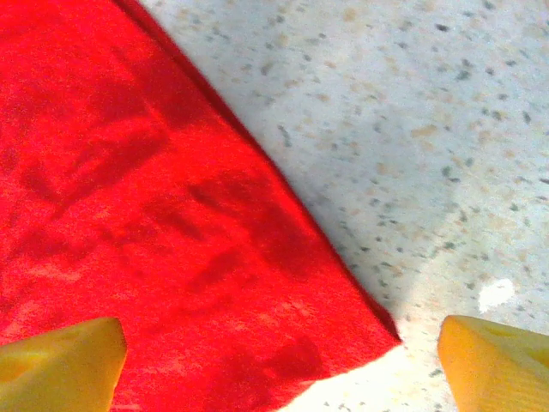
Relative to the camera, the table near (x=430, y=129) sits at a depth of 10.6 cm.
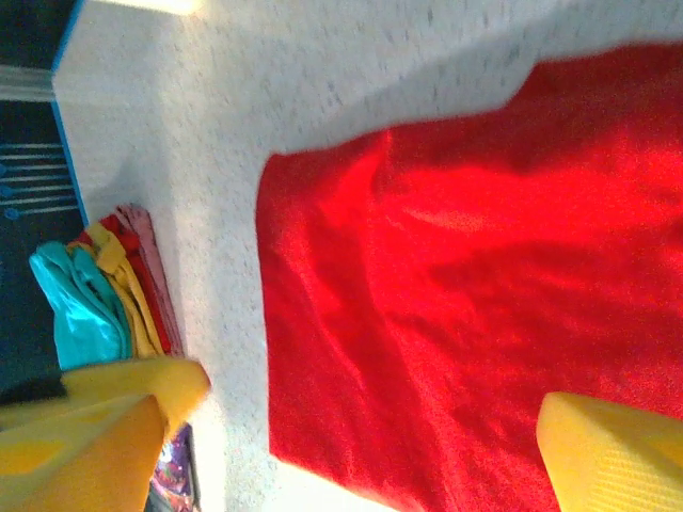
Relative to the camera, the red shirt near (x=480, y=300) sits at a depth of 16.5 cm.
